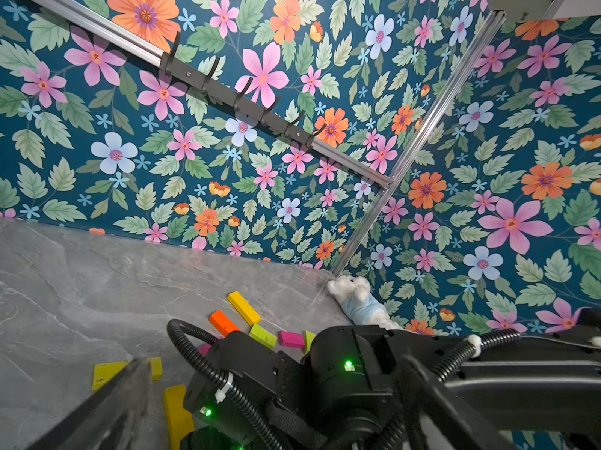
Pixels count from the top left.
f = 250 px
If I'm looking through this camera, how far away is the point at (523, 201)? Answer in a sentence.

From the lens, the point at (523, 201) is about 683 millimetres away.

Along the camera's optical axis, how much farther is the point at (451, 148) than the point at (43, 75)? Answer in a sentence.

The distance from the camera to the point at (451, 148) exceeds that to the point at (43, 75) by 416 millimetres.

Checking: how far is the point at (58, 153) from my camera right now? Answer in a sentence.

From the viewpoint of this photo, the point at (58, 153) is 473 millimetres away.

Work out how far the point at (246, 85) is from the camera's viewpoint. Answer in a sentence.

The camera is separated from the point at (246, 85) by 527 millimetres.

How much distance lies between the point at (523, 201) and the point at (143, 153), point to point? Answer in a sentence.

The segment joining the point at (523, 201) and the point at (143, 153) has a length of 928 millimetres.

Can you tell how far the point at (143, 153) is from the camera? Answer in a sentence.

Measured from the camera, the point at (143, 153) is 548 millimetres away.

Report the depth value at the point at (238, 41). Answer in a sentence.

Measured from the camera, the point at (238, 41) is 529 millimetres away.

